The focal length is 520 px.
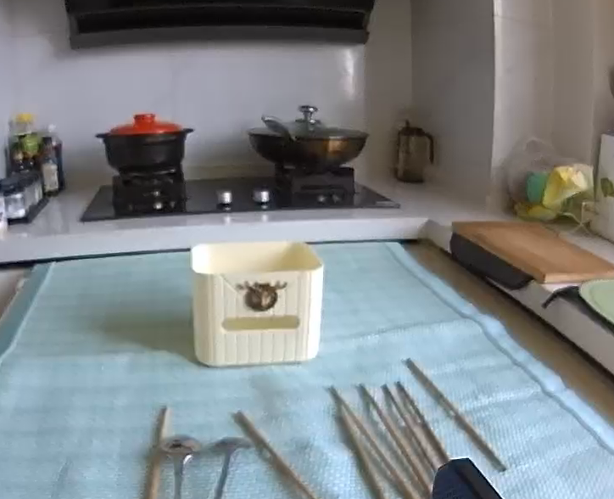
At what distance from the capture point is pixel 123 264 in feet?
3.288

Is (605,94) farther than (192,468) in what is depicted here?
Yes

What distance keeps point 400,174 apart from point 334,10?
21.79 inches

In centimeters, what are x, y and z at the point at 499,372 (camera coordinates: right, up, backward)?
(26.8, -15.8, -66.9)

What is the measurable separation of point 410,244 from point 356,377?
61.0 cm

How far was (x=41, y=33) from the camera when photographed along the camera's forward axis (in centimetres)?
136.1

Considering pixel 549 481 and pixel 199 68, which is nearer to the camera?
pixel 549 481

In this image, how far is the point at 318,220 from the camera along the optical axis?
114.8 cm

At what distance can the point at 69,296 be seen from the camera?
2.779 ft

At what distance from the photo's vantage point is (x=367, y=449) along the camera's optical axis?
1.670ft

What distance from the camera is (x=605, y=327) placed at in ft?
2.160

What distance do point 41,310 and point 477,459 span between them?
27.63 inches

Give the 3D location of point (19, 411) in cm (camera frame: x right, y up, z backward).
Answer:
(-33.0, -18.5, -52.1)

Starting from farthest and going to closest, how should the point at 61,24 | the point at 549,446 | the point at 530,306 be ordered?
the point at 61,24, the point at 530,306, the point at 549,446

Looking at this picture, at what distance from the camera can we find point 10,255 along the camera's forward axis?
3.220ft

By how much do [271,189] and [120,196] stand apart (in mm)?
411

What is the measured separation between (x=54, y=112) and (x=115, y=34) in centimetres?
31.5

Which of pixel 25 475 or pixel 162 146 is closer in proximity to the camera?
pixel 25 475

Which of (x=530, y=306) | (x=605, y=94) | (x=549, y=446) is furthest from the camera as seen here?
(x=605, y=94)

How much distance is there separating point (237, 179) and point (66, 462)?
118.4 cm

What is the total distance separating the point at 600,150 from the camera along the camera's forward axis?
1.168 metres

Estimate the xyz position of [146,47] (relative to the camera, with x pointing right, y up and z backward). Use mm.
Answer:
(-463, 627, -1468)

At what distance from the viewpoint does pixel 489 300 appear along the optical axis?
908mm
